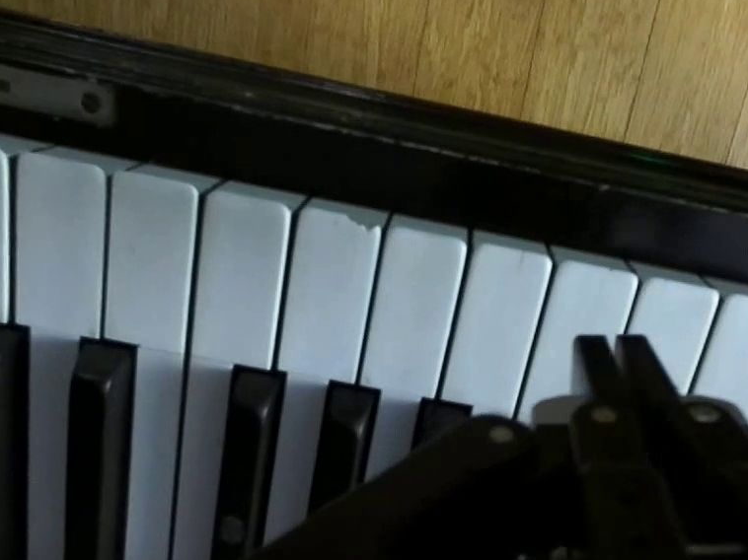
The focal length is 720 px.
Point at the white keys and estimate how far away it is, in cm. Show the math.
Position in the image: (336, 274)
Edges: (278, 368), (353, 381)
Size in pixels = sqrt((353 - 278)**2 + (381 - 368)**2) = 76 px
Real size ~ 2.1 cm
Distance from the camera = focal length * real size / size in pixels = 720 * 2.1 / 76 = 19.9 cm
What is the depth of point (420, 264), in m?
0.195
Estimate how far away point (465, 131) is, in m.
0.220
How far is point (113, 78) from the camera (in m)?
0.198
